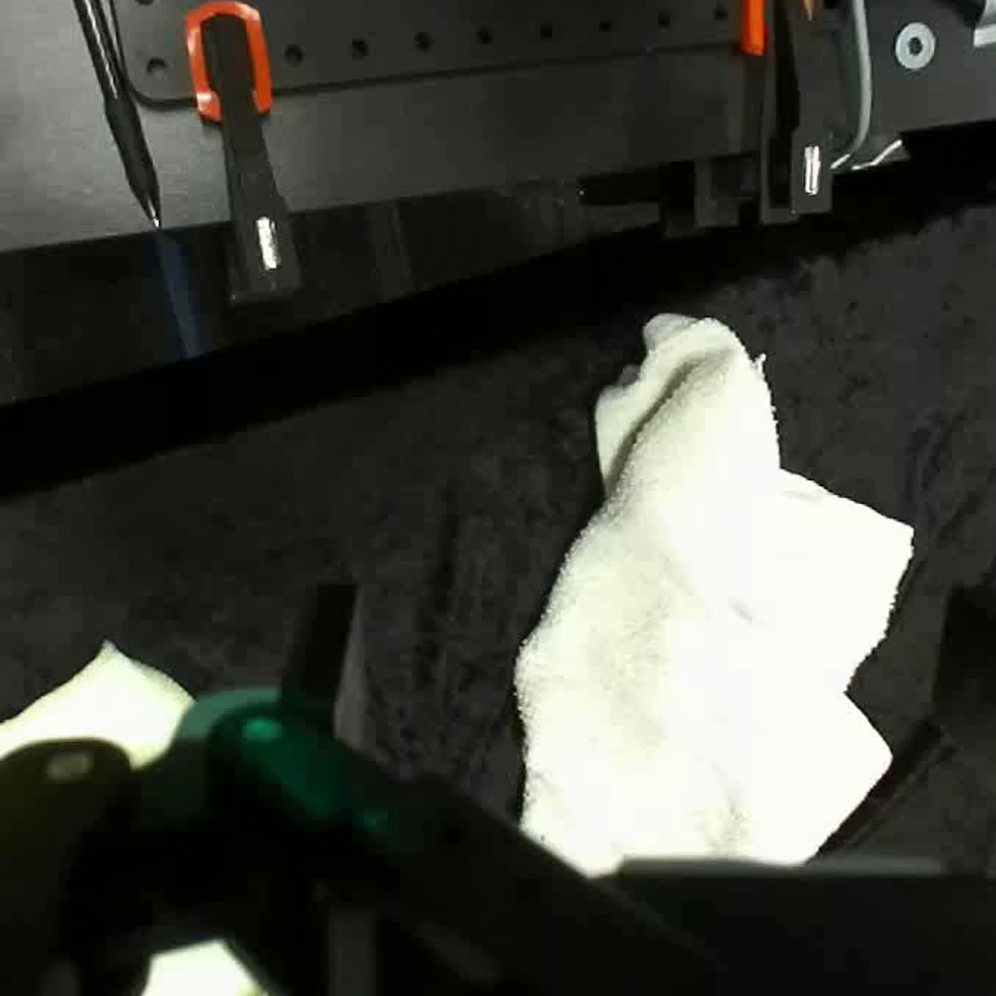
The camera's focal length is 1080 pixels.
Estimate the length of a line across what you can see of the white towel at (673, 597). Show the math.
True span ~ 16.6 cm
Edges: (554, 585), (887, 621)
Span in the image = sqrt((887 - 554)**2 + (621 - 585)**2) = 335 px
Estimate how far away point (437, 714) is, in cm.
49.4
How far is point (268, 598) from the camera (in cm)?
46.5
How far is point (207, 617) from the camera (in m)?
0.461
